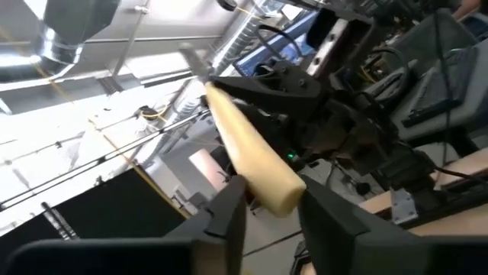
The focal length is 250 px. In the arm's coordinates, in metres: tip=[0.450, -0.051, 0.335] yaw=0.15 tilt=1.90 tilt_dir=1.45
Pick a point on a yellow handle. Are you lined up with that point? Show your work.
Yellow handle: pixel (278, 192)
Where the gripper would land if lowered straight down: (268, 183)
Gap right in the image ≈ 0.000 m
Gap up in the image ≈ -0.018 m
Image right, in the arm's axes = (cos(yaw), sin(yaw)) = (cos(0.15), sin(0.15)) = (0.989, 0.149)
Image up, in the arm's axes = (-sin(yaw), cos(yaw)) = (-0.149, 0.989)
Move = gap right × image right + gap up × image up = 0.000 × (0.989, 0.149) + (-0.018) × (-0.149, 0.989) = (0.003, -0.018) m
Goal = tip + move = (0.450, -0.051) + (0.003, -0.018) = (0.453, -0.069) m
Length of the move = √(0.003² + (-0.018)²) = 0.018 m
Lined up (within 0.02 m)? 0.018 < 0.02, so yes
